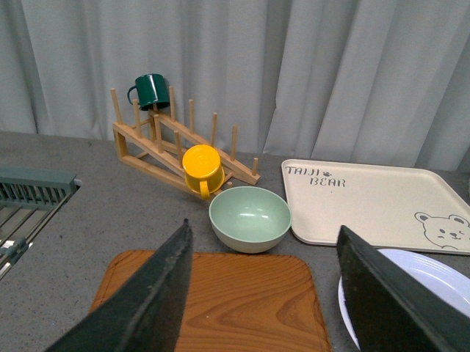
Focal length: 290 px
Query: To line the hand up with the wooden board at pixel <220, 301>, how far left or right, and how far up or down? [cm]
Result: left by 2.9 cm and down by 27.1 cm
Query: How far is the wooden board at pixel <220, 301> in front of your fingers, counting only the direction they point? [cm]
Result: around 18.0 cm
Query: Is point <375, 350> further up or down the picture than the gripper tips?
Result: down
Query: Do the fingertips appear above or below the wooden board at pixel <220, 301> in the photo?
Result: above
